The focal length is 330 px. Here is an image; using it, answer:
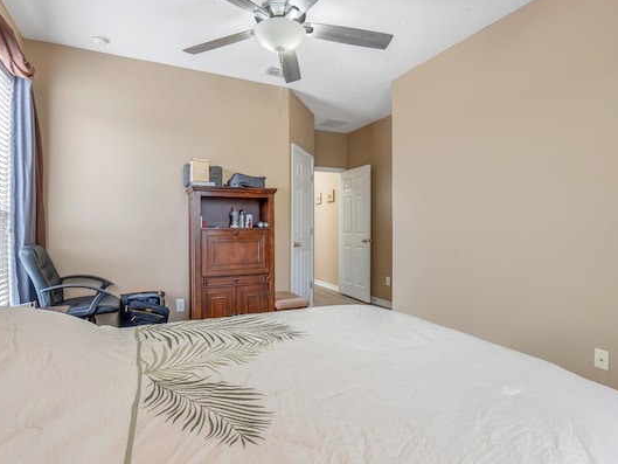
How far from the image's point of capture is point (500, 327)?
281 centimetres

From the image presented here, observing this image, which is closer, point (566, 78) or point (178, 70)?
point (566, 78)

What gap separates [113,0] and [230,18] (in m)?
0.86

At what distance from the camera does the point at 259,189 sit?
343 cm

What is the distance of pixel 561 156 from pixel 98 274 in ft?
13.1

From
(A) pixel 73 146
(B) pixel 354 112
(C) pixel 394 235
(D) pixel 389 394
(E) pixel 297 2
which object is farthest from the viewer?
(B) pixel 354 112

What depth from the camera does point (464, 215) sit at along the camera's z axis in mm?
3121

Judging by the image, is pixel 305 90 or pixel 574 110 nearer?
pixel 574 110

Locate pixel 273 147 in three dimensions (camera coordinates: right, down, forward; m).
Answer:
(-0.43, -1.01, 3.97)

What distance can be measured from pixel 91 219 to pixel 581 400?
143 inches

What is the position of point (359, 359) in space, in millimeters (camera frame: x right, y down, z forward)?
(177, 459, 1208)

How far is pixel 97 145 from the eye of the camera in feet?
10.3

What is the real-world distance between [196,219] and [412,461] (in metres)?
2.89

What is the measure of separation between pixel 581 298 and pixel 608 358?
0.37 m

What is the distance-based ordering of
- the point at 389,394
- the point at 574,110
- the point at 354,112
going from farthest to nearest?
the point at 354,112 → the point at 574,110 → the point at 389,394

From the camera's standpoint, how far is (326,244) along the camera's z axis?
21.9 feet

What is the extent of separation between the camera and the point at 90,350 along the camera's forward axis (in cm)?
110

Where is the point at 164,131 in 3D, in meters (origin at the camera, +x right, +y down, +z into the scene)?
(-1.53, -1.06, 3.41)

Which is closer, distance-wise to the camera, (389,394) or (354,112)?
(389,394)

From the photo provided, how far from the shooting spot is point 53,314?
1242 mm

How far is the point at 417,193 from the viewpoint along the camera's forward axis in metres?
3.62

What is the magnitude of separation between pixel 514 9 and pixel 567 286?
6.89 ft

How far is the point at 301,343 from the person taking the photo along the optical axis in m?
1.36
